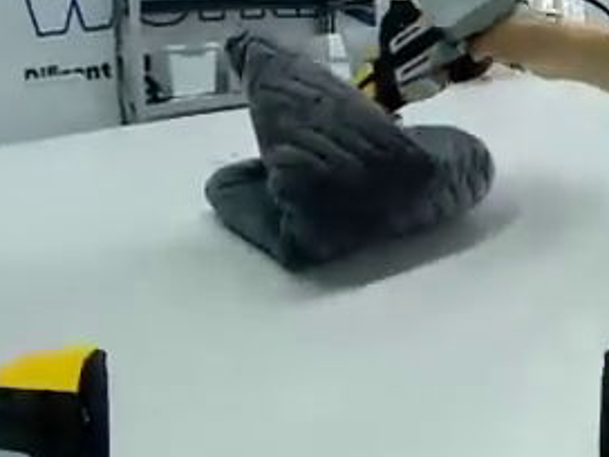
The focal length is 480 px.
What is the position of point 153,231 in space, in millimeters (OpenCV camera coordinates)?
(-130, 6, 394)

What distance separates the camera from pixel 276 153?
0.291 meters

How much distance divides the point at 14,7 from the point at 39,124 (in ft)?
2.411

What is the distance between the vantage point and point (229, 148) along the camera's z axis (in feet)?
2.411

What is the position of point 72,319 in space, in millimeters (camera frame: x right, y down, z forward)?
(-138, 58, 255)

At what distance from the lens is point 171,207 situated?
46.0 cm

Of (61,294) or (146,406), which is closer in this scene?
(146,406)

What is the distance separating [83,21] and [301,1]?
1608 mm

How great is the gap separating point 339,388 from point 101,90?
3031 mm

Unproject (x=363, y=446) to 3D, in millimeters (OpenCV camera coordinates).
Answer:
(18, 79, 157)

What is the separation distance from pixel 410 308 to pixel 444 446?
103mm

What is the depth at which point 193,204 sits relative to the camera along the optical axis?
1.521 feet

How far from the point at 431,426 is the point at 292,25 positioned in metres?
3.623

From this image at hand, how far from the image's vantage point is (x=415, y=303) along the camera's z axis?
248mm

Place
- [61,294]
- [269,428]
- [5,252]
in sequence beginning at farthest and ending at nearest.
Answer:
[5,252], [61,294], [269,428]

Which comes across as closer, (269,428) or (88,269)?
(269,428)

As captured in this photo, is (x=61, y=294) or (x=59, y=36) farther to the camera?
(x=59, y=36)

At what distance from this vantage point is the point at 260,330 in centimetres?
24.0

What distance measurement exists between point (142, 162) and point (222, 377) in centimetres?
56.0

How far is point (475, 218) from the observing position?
0.356 metres

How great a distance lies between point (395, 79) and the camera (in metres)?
0.392

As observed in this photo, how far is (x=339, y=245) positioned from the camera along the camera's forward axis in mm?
301

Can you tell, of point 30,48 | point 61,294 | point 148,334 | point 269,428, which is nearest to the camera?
point 269,428
